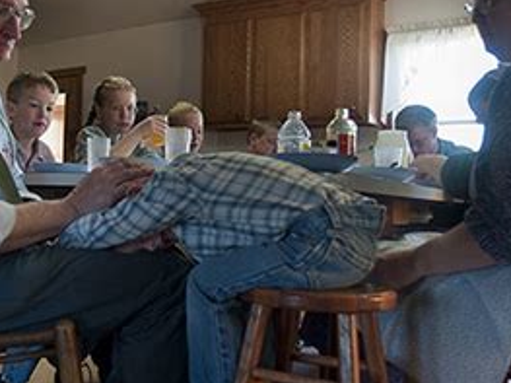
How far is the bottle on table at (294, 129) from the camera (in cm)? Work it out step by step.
Edges: (294, 109), (294, 152)
Actual size ≈ 15.1 cm
Apparent size = 152 − 109 = 43 px
Focal length ≈ 630 px
Distance from the camera = focal length × actual size ÷ apparent size = 630 × 15.1 ÷ 43 = 221.2 cm
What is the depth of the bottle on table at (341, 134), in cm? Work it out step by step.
Edges: (343, 107), (343, 155)
Actual size ≈ 15.7 cm
Apparent size = 155 − 107 = 48 px
Distance from the camera = focal length × actual size ÷ apparent size = 630 × 15.7 ÷ 48 = 206.1 cm
